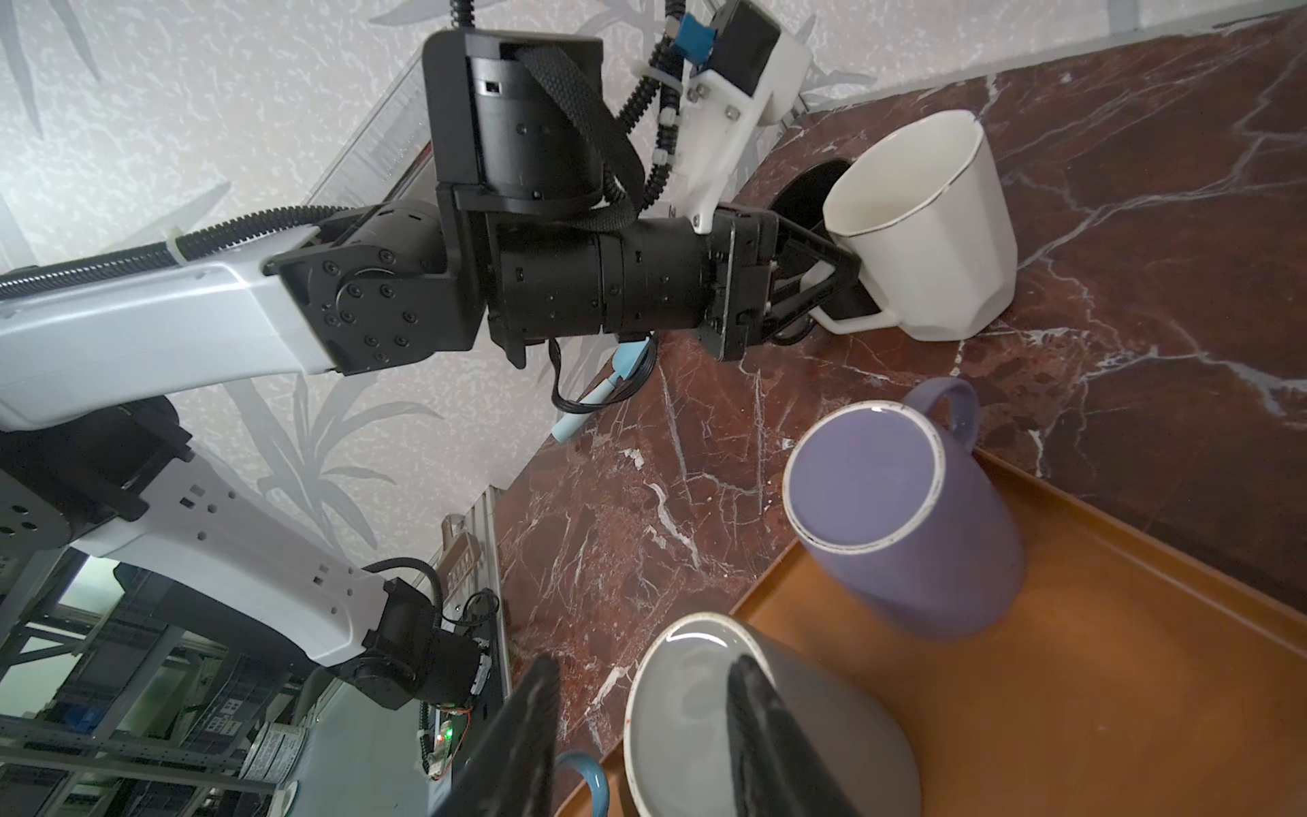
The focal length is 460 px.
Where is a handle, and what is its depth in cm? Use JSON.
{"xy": [923, 398], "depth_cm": 22.9}
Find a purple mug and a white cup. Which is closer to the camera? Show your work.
Purple mug: pixel (896, 512), depth ≈ 19.0 cm
White cup: pixel (932, 248), depth ≈ 24.9 cm
Depths: 19.0 < 24.9
Answer: purple mug
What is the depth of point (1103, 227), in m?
0.28
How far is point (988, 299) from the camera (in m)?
0.28
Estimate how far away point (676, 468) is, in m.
0.45
